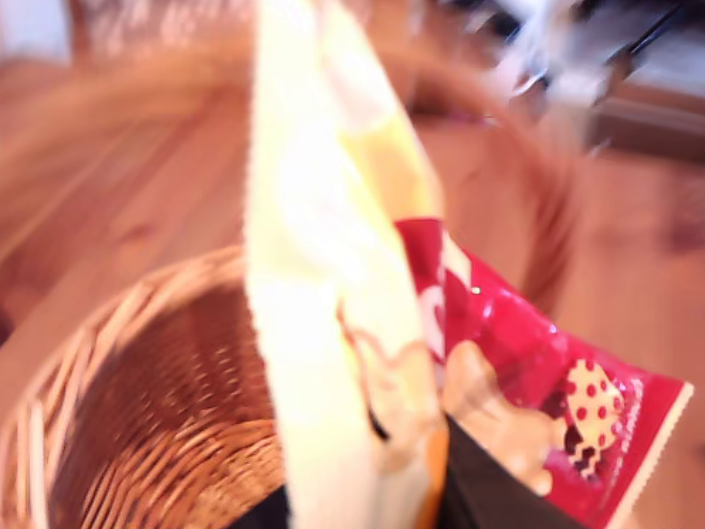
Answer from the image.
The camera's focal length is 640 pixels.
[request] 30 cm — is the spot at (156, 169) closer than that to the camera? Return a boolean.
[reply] false
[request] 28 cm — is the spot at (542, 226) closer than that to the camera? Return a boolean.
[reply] false
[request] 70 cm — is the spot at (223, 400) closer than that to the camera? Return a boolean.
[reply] true
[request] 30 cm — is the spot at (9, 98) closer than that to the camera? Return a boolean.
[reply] false
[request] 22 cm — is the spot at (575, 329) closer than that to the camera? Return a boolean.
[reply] false
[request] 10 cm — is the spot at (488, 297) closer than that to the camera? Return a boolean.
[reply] false
